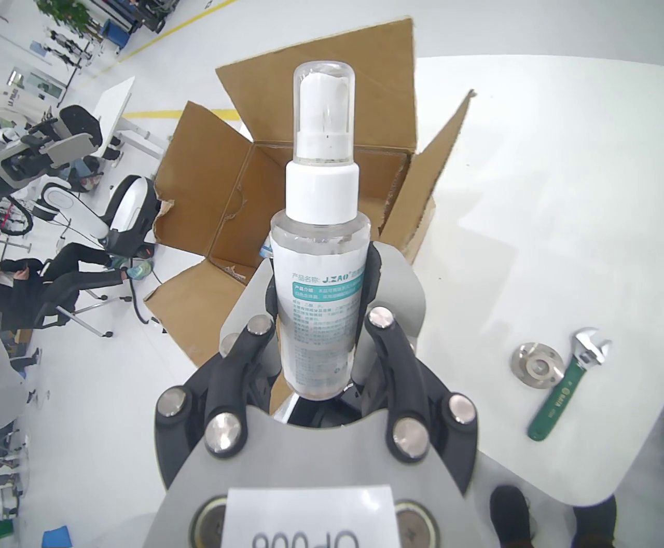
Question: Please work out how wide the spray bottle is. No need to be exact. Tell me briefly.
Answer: Approximately 38 mm.

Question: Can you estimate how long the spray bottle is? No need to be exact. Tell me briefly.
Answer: Best guess, 138 mm.

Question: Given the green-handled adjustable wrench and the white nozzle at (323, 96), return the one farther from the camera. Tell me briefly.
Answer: The green-handled adjustable wrench is further.

